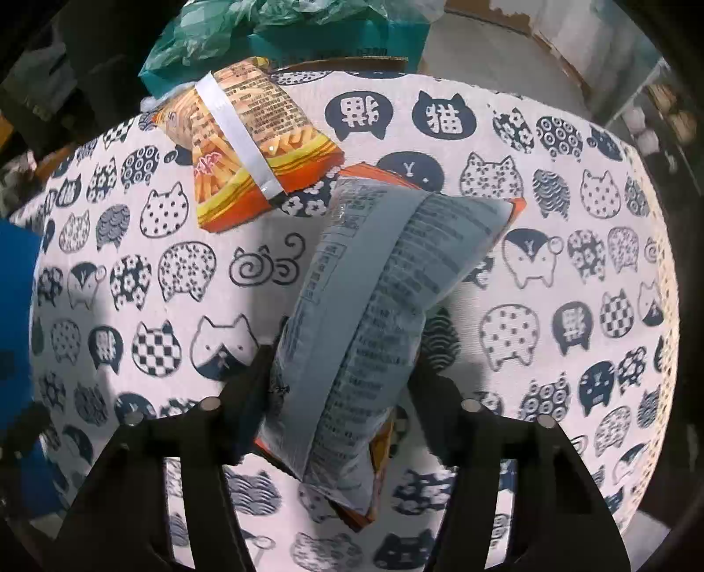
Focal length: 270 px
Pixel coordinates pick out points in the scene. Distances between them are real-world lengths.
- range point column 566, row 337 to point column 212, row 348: 8 inches.
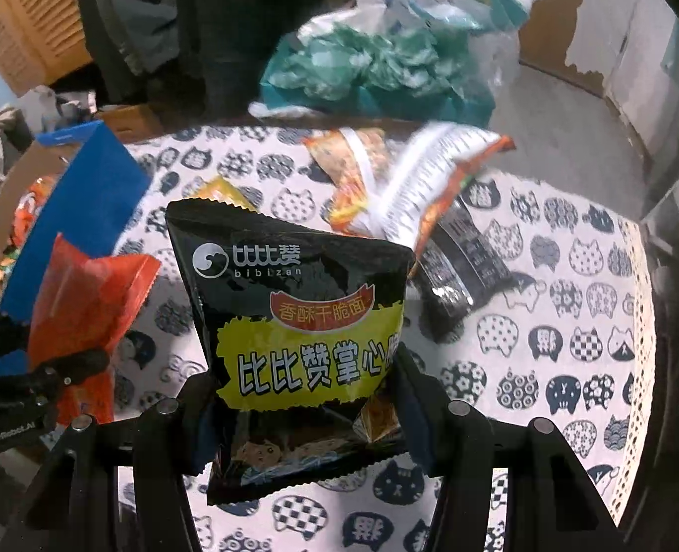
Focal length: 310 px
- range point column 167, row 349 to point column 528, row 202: 15 inches.
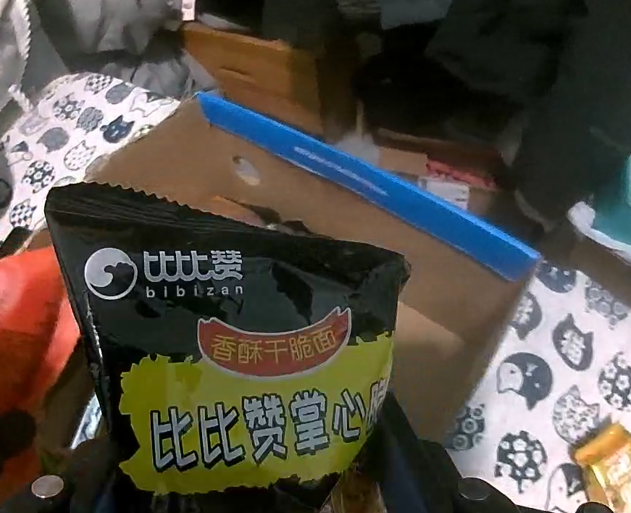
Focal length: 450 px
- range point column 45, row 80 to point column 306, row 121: 19 inches.
